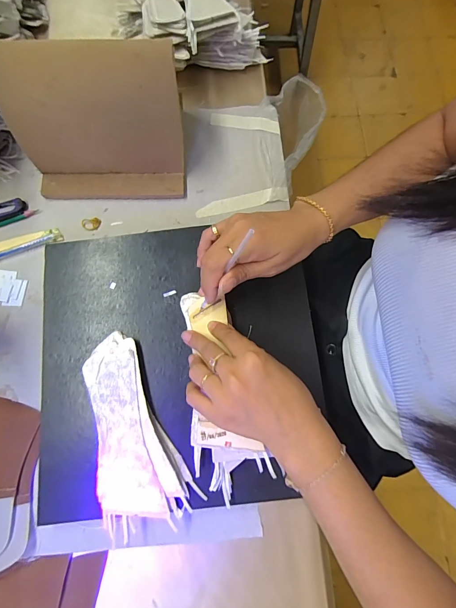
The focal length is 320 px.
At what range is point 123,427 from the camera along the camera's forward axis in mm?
330

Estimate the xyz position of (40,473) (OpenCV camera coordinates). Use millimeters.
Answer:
(-195, 176, 338)

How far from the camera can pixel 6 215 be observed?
1.293ft

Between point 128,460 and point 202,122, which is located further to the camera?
point 202,122

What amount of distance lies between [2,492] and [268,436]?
0.29 m

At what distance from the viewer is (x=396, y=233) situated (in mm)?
241

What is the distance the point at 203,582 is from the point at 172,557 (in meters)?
0.04

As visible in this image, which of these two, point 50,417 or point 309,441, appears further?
point 50,417

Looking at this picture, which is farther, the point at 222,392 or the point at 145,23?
the point at 145,23

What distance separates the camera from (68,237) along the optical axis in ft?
1.32

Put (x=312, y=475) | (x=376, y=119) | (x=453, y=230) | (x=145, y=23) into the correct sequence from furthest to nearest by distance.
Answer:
(x=376, y=119) > (x=145, y=23) > (x=312, y=475) > (x=453, y=230)

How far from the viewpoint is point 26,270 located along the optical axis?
0.39 meters

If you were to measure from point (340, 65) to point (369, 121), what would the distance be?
0.882 ft

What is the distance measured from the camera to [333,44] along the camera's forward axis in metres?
1.32

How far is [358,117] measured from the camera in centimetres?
132.7

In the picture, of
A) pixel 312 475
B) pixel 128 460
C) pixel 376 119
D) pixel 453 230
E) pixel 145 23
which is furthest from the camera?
pixel 376 119

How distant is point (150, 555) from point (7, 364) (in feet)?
0.86

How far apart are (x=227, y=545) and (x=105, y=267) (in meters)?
0.33

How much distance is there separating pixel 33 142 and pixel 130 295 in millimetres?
203

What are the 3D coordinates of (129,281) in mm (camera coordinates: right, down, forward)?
(-116, -27, 372)

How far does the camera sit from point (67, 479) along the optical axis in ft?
1.11

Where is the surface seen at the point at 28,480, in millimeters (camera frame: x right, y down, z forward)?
(-214, 188, 348)

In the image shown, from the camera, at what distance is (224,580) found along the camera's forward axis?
1.138 feet
